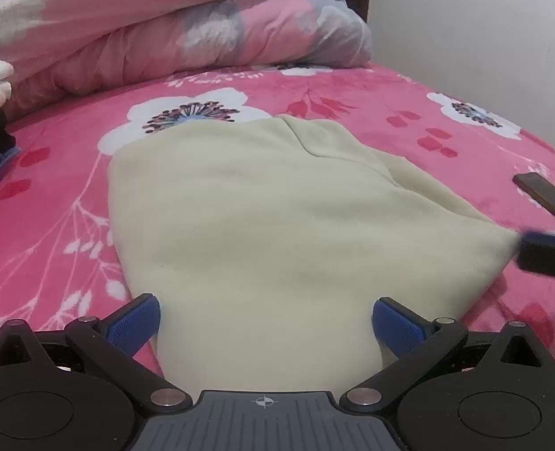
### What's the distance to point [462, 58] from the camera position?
about 127.7 centimeters

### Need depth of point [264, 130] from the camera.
about 26.2 centimeters

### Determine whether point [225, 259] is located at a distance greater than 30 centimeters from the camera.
no

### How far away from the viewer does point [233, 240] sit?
about 16.9 centimeters

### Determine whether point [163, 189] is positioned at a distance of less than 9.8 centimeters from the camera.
no

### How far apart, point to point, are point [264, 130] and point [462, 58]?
about 154.8 centimeters

